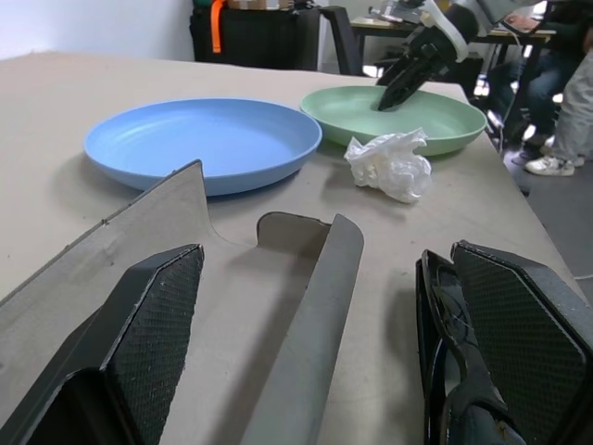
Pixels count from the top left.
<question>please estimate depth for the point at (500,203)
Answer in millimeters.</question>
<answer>roughly 272 millimeters</answer>
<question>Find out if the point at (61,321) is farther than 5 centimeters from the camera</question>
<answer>yes</answer>
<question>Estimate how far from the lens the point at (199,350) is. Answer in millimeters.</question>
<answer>roughly 155 millimeters</answer>
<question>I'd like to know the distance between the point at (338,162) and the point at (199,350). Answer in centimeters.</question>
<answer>roughly 21.1 centimeters</answer>
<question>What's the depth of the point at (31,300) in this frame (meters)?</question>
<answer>roughly 0.105 meters</answer>
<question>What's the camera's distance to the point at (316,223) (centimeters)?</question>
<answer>roughly 18.5 centimeters</answer>
